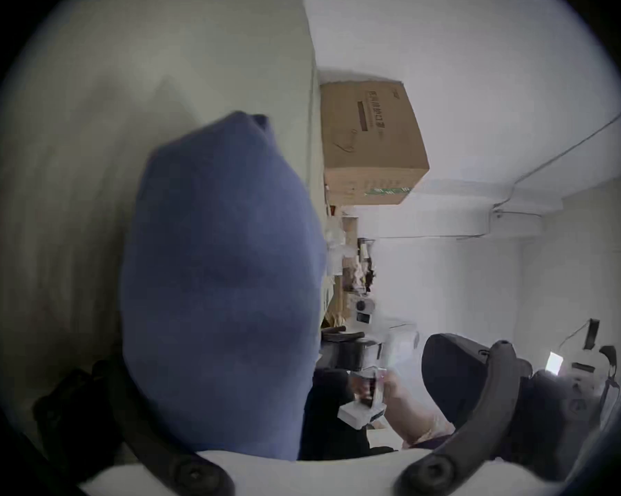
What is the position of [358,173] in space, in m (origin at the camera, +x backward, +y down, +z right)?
(-0.826, -0.338, 0.214)

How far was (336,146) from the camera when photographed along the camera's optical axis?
0.802 meters

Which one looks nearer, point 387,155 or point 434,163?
point 387,155

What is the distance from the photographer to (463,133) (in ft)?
3.485

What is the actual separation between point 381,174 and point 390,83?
2.032ft

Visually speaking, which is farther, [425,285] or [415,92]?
[425,285]

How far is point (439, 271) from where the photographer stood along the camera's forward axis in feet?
7.864

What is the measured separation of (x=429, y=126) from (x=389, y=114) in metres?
0.632

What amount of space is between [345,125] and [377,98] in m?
0.287

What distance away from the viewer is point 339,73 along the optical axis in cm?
78.3

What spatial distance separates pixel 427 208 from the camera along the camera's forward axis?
239.4 centimetres

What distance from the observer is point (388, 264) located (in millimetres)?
2500

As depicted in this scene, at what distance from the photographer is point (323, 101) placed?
0.836 m

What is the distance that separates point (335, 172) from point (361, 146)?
0.174 meters

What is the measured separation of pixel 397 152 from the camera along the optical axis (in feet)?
2.511

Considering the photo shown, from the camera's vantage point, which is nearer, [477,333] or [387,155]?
[387,155]

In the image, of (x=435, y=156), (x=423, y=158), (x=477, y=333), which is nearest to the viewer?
(x=423, y=158)

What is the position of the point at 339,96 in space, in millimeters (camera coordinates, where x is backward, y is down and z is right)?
(-829, -801, 153)

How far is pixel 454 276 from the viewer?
2.355 m

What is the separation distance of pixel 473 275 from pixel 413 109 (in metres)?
2.596

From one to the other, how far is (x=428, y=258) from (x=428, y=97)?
2.143 m

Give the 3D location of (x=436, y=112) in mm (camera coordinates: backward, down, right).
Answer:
(-946, -930, 864)

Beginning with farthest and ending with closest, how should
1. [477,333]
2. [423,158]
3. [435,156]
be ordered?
[477,333] > [435,156] > [423,158]
